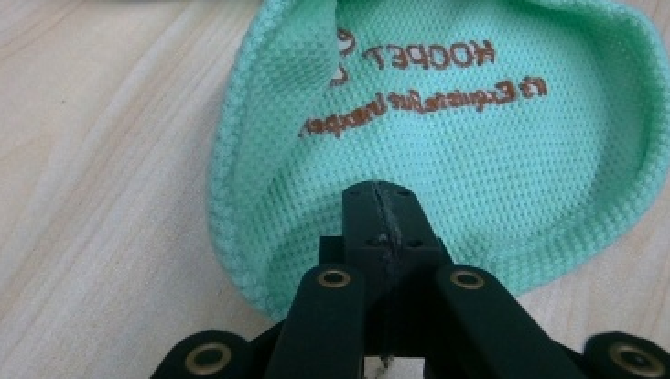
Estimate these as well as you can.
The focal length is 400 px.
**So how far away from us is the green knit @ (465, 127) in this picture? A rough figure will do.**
Estimated at 11 centimeters.

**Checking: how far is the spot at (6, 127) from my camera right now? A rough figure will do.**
Somewhere near 12 centimeters.

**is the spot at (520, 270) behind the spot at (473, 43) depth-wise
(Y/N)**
N

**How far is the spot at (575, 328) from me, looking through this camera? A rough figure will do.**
The spot at (575, 328) sits about 11 centimeters away.

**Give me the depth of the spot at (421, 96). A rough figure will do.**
Roughly 11 centimeters.

